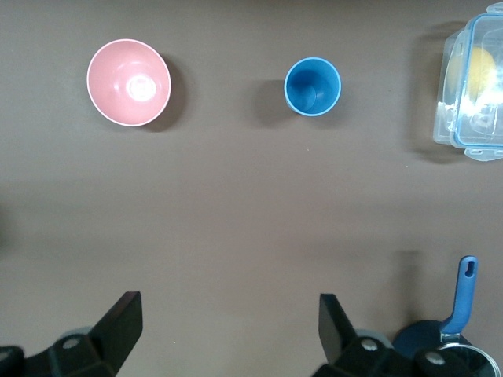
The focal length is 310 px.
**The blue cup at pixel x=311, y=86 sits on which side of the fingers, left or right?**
right

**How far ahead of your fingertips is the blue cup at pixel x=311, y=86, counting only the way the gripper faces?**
around 384 mm

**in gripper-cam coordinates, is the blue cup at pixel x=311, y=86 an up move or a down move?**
up

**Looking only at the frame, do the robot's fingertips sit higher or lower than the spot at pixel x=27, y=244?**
lower

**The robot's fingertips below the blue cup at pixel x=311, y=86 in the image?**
yes

